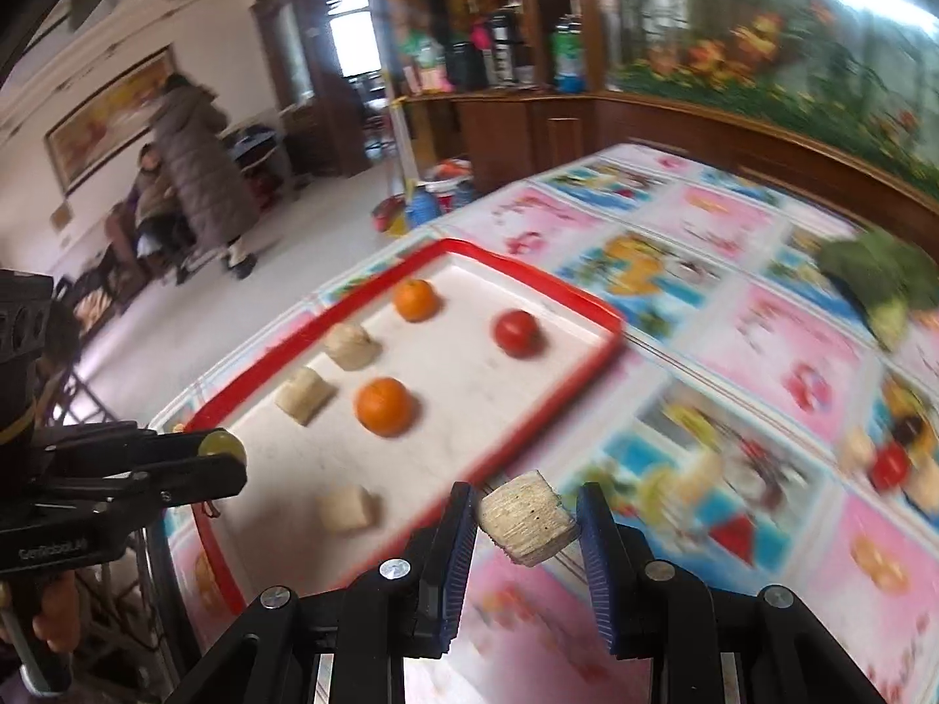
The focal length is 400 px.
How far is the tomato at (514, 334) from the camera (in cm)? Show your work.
True size ≈ 2.9 cm
Edge pixels: (496, 342), (538, 326)
Size in the image = sqrt((538 - 496)^2 + (342 - 326)^2) = 45 px
Depth = focal length * true size / size in the image = 400 * 2.9 / 45 = 25.8 cm
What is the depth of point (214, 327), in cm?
179.9
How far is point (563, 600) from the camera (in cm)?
17.5
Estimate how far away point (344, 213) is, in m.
2.452
